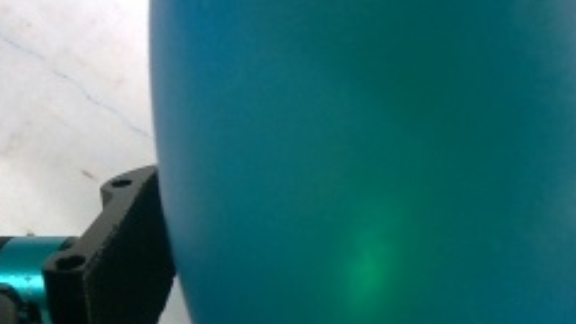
[request] The point at x=76, y=162 from the point at x=30, y=108, distance?
[1] 31mm
[2] 17mm
[3] 9mm
[reply] 1
[request] The point at x=57, y=52 from the point at x=76, y=64, distance?
[1] 84mm
[2] 42mm
[3] 10mm
[4] 21mm
[reply] 3
[request] The point at x=147, y=108 from the point at x=79, y=88, distance?
[1] 285mm
[2] 29mm
[3] 63mm
[4] 134mm
[reply] 2
[request] What depth would a depth sensor at the camera report for the point at x=128, y=28?
[1] 226mm
[2] 113mm
[reply] 1
[request] how far away is the point at x=76, y=162 from the camera in this shot
[1] 109mm
[2] 202mm
[3] 373mm
[reply] 2
[request] Does the point at x=79, y=88 lie beyond 100mm of the camera?
[1] Yes
[2] No
[reply] 1
[request] At what distance from the camera does the point at x=57, y=52 appear?
[1] 121mm
[2] 67mm
[3] 219mm
[reply] 3
[request] depth of the point at x=76, y=64
[1] 105mm
[2] 218mm
[3] 455mm
[4] 50mm
[reply] 2
